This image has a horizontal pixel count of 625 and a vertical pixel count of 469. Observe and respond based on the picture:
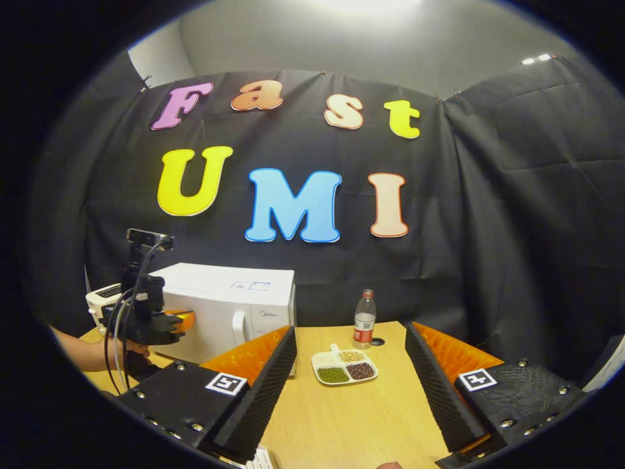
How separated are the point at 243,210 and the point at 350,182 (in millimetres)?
422

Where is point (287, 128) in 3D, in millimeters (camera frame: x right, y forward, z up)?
(-118, 785, 481)

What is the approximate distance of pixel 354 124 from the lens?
0.82m

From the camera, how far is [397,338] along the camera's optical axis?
61.3 cm

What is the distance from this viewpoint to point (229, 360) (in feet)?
0.31

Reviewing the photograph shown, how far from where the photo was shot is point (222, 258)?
0.76m

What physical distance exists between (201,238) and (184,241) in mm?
81

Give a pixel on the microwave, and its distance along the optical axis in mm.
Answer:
(230, 302), 385 mm

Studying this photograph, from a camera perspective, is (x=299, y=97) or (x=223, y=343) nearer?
(x=223, y=343)

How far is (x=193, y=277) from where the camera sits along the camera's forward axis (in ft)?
1.69

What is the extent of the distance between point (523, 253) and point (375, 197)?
0.64 meters

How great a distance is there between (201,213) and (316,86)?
0.81 meters

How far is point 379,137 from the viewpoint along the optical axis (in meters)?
0.83

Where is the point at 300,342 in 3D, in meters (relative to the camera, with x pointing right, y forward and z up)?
(-0.050, 0.609, -0.384)

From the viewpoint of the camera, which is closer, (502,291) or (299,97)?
(502,291)

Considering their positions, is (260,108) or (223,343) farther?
(260,108)

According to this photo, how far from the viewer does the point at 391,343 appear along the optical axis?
0.58 metres

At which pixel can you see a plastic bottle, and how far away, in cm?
(363, 320), 56.6 cm

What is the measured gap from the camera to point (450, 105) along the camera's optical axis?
0.80 m
